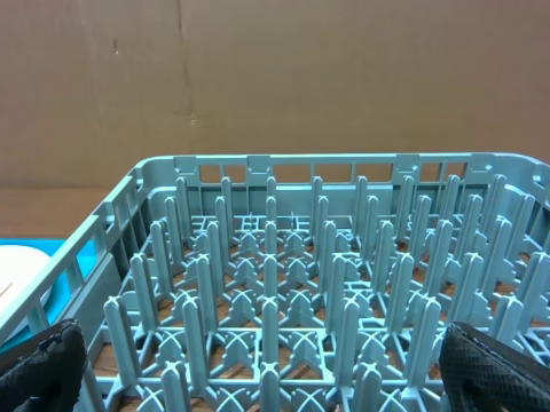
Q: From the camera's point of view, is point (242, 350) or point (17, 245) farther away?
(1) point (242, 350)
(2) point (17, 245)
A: 2
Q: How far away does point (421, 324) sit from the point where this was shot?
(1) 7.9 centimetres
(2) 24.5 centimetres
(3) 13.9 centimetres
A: 2
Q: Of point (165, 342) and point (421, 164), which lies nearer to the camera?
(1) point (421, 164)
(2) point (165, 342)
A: 2
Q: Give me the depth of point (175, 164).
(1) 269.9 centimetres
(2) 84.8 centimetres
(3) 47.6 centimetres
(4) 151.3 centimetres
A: 3
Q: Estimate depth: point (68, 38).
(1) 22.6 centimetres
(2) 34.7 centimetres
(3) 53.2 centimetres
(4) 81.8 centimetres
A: 3
